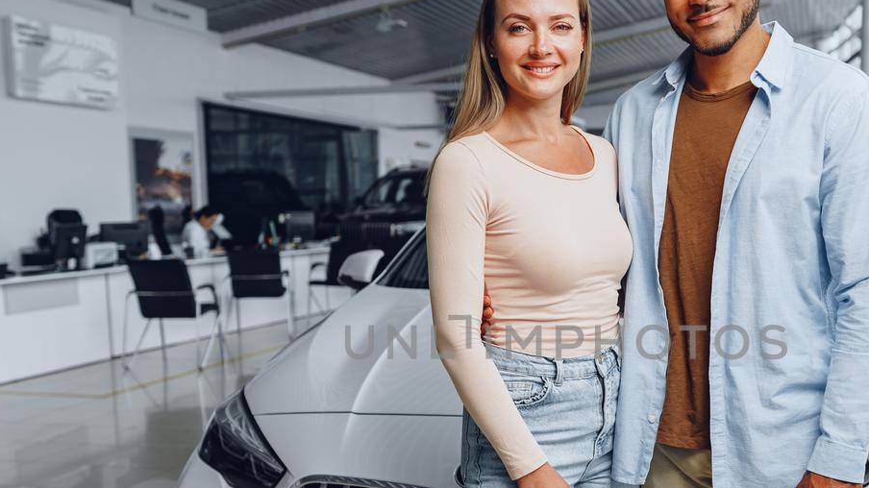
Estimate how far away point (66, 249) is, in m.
6.789
